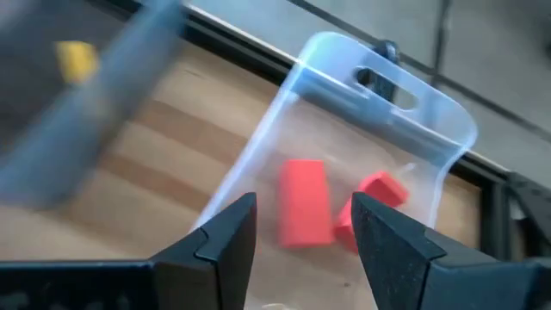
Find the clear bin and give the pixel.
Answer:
[379,112]

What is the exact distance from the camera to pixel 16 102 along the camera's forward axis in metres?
0.204

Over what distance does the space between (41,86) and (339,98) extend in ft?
0.807

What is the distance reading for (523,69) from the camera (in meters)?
2.348

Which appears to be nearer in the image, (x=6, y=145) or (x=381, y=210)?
(x=381, y=210)

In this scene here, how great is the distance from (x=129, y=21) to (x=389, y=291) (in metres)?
0.295

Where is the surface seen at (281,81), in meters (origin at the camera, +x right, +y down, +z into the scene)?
(0.001, -0.072, 0.272)

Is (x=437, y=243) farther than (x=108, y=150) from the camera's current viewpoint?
No

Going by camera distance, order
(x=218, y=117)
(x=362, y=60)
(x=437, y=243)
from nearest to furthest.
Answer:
(x=437, y=243) → (x=362, y=60) → (x=218, y=117)

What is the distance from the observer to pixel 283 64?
26.9 cm

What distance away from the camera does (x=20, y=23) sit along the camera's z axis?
0.228 meters

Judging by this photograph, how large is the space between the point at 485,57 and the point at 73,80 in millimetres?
2855

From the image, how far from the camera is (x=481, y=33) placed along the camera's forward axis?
2386 mm

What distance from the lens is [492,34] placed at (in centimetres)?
243.7

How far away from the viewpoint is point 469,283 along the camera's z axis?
0.049 metres

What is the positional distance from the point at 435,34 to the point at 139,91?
2.543 m

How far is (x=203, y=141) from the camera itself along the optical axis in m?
0.233

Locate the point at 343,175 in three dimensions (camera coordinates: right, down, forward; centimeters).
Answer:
(5.8, 1.8, 25.5)
